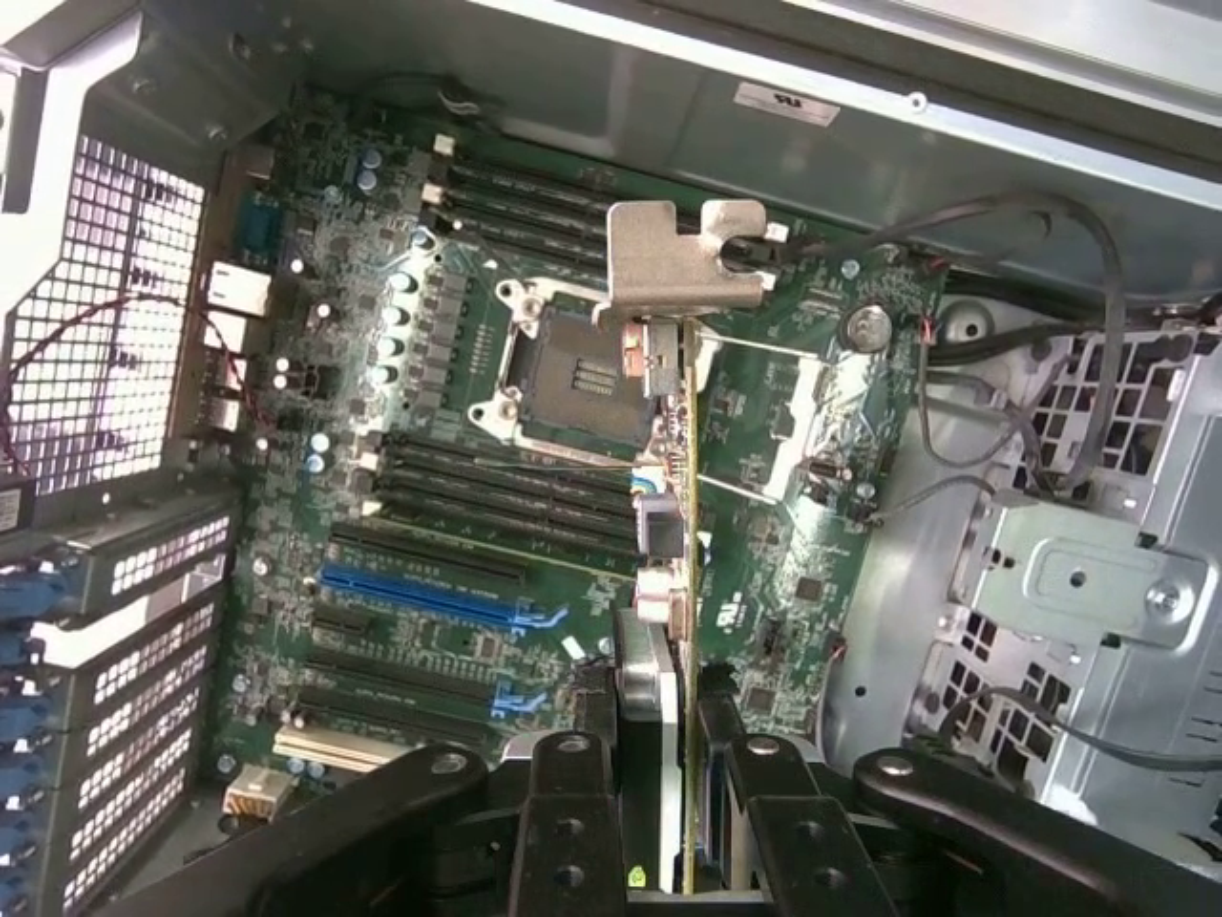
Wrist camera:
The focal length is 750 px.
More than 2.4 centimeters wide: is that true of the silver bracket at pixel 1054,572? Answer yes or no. Yes.
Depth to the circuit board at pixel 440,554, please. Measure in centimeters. 34.3
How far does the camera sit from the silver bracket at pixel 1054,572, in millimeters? 274
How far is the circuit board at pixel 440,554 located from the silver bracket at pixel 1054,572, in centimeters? 25.0
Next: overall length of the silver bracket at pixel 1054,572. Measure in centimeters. 8.7
